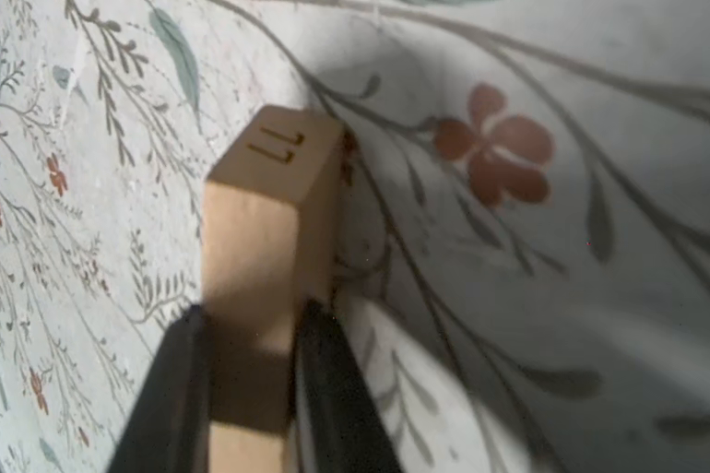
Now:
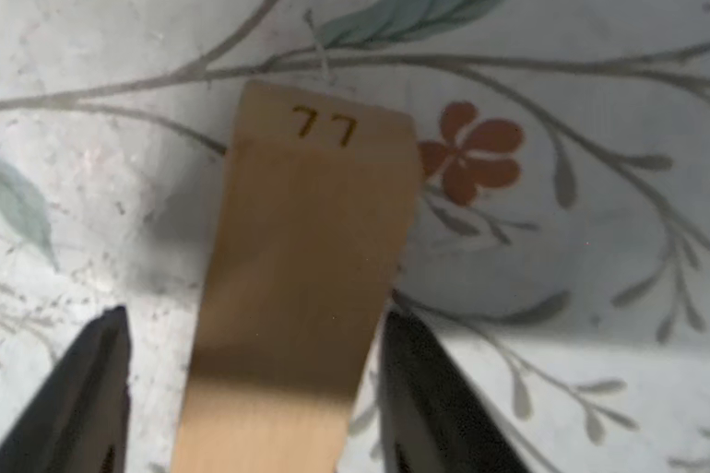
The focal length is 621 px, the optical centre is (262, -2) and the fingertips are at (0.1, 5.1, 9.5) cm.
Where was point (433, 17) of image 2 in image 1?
out of view
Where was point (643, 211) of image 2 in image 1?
[705, 316]
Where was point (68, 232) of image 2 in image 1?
[208, 104]
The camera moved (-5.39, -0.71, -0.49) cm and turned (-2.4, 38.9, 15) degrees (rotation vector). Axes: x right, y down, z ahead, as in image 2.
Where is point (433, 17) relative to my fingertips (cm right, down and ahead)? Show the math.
Same point in image 1: out of view, so can't triangulate
Depth ≈ 8.4 cm
Right of the camera = (x - centre x) · depth / focal length = (433 - 262) · 8.4 / 621 = 2.3 cm
Down from the camera = (y - centre y) · depth / focal length = (17 - (-2)) · 8.4 / 621 = 0.3 cm
Offset = (right, down, depth) - fingertips = (2.3, 0.3, 8.4) - (0.1, 5.1, 9.5) = (2.2, -4.8, -1.1) cm
Is that point where the fingertips would close? no
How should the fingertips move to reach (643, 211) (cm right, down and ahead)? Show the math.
Same point in image 1: (705, 316)
Lens distortion: small
Corrected for the turn = (705, 316) rotated by (2.4, -38.9, -15) degrees = (273, 173)
Parallax in x = 273 - 643 = -370 px
Pixels from centre = 273 - 262 = 11 px
Depth = (focal length · move right - pixels from centre · move ahead) / parallax = (621 · (-5.39) - 11 · (-0.49)) / (-370) = (-3347.19 - (-5.39)) / (-370) = -3341.8 / (-370) = 9.0 cm
Right of the camera ≈ 5.6 cm
Down from the camera ≈ 2.9 cm
Offset = (right, down, depth) - fingertips = (5.6, 2.9, 9.0) - (0.1, 5.1, 9.5) = (5.5, -2.2, -0.5) cm
Is that point where the fingertips would close? no
